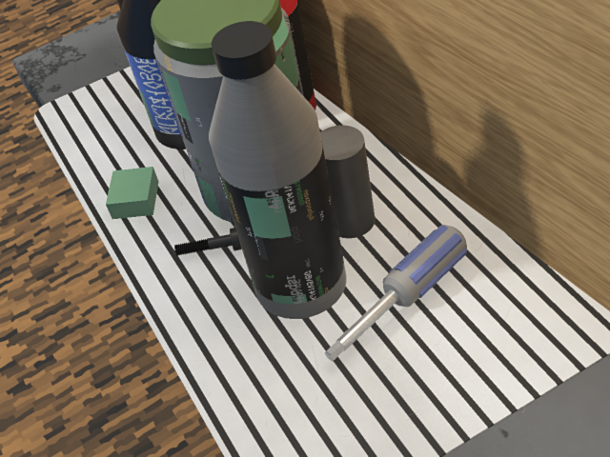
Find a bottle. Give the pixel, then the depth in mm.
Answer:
(274, 177), 465 mm

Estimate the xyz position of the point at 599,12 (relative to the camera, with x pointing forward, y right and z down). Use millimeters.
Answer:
(401, 131, -96)

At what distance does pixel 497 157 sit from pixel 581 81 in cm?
10.5

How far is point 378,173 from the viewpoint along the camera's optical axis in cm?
62.7

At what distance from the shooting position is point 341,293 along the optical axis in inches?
21.97

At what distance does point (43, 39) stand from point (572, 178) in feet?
6.054

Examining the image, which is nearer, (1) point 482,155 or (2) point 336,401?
(2) point 336,401

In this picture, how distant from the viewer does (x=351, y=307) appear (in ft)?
1.807

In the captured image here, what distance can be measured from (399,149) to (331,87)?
8.0cm

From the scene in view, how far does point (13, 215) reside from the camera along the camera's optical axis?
1.707m

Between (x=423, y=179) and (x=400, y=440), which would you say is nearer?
(x=400, y=440)

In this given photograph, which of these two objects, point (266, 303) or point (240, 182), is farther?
point (266, 303)

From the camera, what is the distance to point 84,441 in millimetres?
1340

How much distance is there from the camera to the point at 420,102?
0.575 metres

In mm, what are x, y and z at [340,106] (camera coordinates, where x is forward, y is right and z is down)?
(679, 27, -92)

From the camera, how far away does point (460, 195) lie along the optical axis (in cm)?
59.6

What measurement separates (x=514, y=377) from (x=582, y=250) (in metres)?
0.082

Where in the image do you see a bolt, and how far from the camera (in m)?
(210, 244), 0.591 m

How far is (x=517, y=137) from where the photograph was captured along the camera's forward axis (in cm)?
50.6
